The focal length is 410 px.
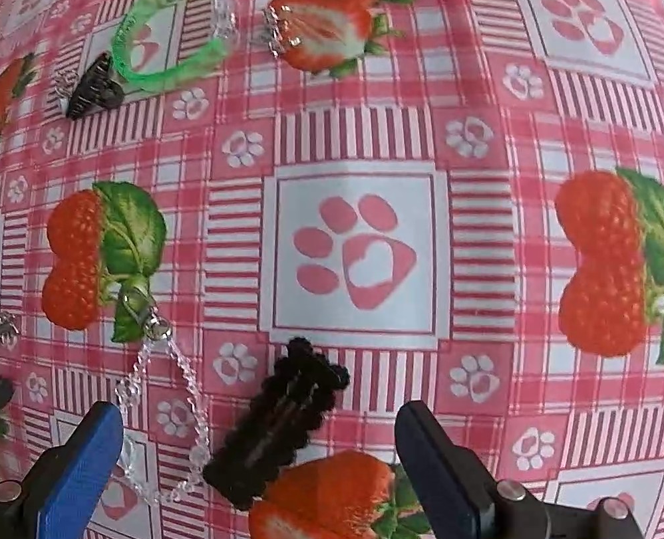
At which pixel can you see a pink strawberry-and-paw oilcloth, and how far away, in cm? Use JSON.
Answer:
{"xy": [354, 244], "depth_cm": 16.2}

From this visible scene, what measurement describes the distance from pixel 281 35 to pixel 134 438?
0.697ft

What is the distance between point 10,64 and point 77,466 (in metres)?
0.325

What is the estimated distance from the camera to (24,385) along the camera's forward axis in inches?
7.33

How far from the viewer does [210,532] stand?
0.159m

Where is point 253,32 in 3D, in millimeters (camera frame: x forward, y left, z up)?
(181, 34, 122)

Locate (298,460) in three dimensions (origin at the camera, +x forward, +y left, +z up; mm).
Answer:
(156, 12, -79)

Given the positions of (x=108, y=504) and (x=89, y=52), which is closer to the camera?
(x=108, y=504)

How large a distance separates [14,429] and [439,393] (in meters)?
0.248

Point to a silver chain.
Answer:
(279, 28)

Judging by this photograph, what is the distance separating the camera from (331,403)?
0.147 metres

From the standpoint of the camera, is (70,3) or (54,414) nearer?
(54,414)

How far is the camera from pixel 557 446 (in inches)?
5.49

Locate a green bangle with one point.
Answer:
(172, 34)

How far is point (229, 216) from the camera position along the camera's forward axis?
173 mm

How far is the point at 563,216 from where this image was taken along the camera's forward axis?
5.84 inches

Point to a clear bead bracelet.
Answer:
(162, 412)

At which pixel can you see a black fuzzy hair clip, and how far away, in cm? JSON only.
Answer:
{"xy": [277, 423], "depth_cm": 15.3}

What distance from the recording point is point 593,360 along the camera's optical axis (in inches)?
5.54

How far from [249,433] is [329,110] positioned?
0.463 ft

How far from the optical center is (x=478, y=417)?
0.481ft
